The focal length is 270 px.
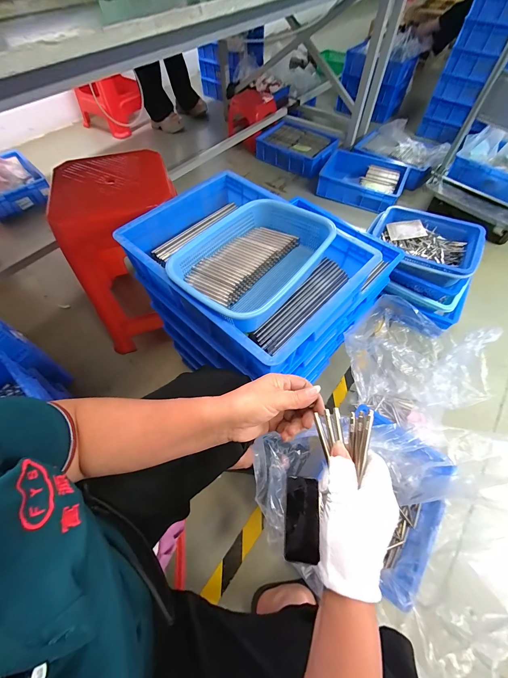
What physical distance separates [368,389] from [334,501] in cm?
64.4

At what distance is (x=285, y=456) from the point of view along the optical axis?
712 millimetres

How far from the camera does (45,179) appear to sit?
4.121 feet

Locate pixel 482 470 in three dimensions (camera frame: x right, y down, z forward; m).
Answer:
(0.444, 0.256, 0.519)

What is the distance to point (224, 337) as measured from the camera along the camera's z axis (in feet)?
1.627

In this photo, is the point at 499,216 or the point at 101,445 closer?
the point at 101,445

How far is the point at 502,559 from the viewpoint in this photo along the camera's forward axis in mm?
477

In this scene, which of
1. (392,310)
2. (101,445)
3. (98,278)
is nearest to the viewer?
(101,445)

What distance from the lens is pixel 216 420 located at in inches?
11.96

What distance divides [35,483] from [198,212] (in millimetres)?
573

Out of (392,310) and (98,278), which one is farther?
(392,310)

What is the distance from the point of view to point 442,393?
0.615 m

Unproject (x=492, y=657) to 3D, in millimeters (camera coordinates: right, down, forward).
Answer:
(395, 526, 442)

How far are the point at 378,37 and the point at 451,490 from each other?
184.7cm

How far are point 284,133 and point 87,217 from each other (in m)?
1.465

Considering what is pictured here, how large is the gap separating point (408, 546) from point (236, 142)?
1.834m

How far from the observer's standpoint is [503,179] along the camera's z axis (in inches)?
42.53

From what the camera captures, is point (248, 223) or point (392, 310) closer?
point (248, 223)

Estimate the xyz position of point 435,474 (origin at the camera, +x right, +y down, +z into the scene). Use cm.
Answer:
(39.6, 29.5, 58.2)

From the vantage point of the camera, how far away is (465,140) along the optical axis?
1136mm

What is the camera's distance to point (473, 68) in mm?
1427

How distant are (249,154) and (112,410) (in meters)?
1.644

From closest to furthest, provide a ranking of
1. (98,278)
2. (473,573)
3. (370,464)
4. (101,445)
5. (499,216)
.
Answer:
1. (370,464)
2. (101,445)
3. (473,573)
4. (98,278)
5. (499,216)
